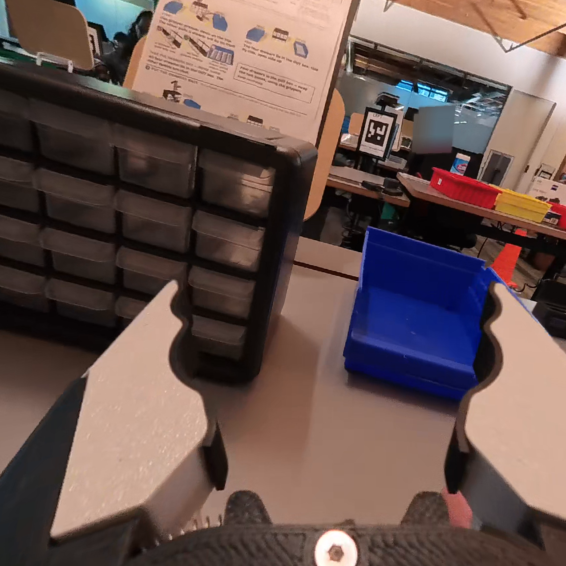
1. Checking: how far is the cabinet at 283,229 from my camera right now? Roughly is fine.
around 28 centimetres
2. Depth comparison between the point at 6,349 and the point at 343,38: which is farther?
the point at 343,38
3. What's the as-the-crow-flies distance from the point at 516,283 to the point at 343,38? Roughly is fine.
around 367 centimetres
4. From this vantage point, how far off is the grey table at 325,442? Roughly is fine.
around 30 centimetres
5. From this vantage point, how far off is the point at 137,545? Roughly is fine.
around 6 centimetres
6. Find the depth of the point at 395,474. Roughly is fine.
around 28 centimetres
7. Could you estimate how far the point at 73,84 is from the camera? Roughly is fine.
around 27 centimetres
